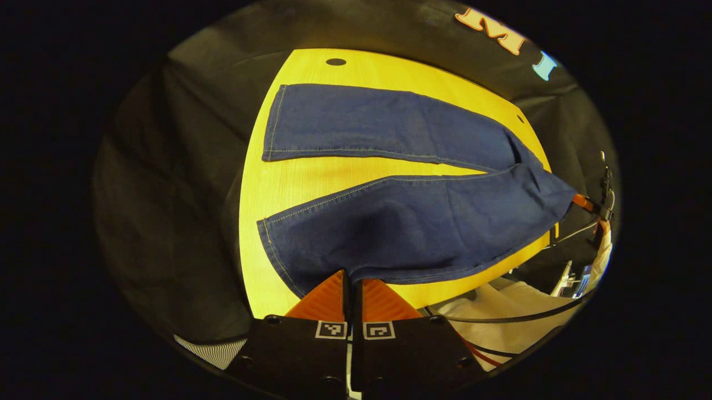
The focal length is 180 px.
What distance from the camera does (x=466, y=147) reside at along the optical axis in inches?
12.92

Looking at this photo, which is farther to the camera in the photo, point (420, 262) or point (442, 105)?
point (442, 105)

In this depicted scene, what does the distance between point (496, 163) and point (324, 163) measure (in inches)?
16.68

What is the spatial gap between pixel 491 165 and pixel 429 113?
20.8 cm

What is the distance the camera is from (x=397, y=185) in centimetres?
26.2

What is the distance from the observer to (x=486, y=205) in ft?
1.00

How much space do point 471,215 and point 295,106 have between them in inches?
15.20

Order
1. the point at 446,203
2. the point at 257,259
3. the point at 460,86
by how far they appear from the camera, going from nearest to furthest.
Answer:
the point at 257,259, the point at 446,203, the point at 460,86

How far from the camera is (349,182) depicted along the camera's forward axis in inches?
9.75

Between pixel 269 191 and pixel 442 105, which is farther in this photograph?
pixel 442 105

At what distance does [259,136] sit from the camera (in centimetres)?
23.2

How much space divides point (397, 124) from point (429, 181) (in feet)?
0.43

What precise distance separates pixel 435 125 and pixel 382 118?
12.4 cm

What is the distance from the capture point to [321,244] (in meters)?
0.21

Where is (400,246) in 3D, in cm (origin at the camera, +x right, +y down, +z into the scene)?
(6.3, 7.5, 23.9)

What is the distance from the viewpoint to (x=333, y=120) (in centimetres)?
26.5

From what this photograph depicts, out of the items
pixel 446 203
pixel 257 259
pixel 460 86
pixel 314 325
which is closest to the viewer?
pixel 314 325

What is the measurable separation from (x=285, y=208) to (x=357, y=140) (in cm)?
15.7

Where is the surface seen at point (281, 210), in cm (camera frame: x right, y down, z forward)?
(-9.7, 1.5, 21.8)

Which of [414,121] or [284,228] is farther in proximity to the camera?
[414,121]

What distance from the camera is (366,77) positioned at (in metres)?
0.32

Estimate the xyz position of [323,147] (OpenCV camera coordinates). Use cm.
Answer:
(-4.8, -8.9, 25.1)

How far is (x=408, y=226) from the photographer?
0.25 meters
